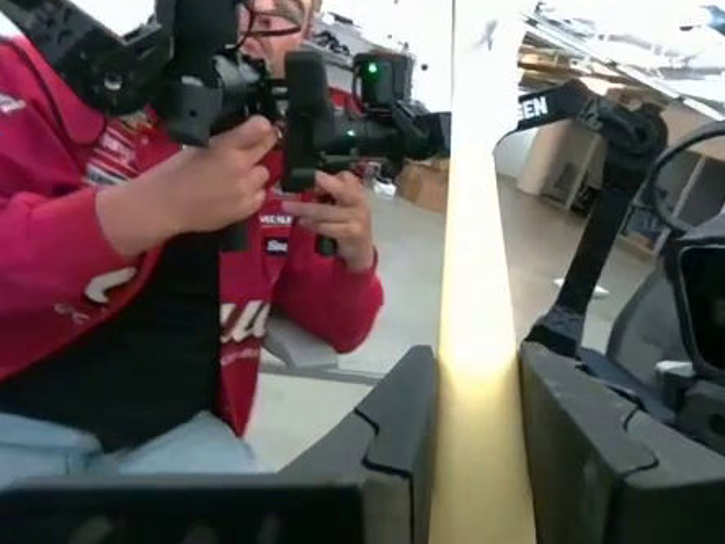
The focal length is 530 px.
The distance between the lens and the spot at (502, 338) is 10.2 centimeters.
The depth of the spot at (719, 69) minus the depth of the spot at (717, 307) comes out to 400.8 centimeters.
In this image, the depth of the spot at (660, 31) is roughly 421.2 centimeters.
Between the spot at (634, 324) and the spot at (502, 338), the distance is 208.2 centimeters.
